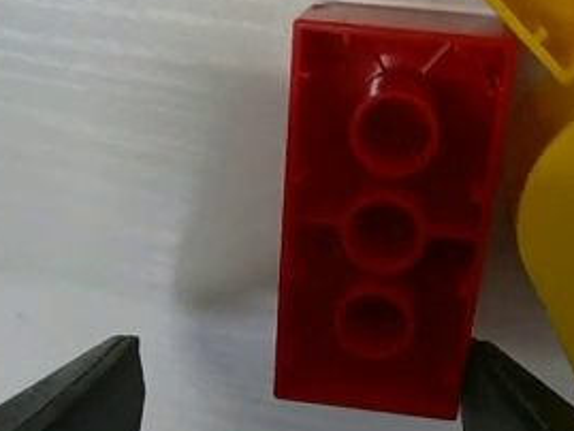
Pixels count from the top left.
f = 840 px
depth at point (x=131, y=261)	16.1 cm
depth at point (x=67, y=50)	14.8 cm
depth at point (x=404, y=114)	12.2 cm
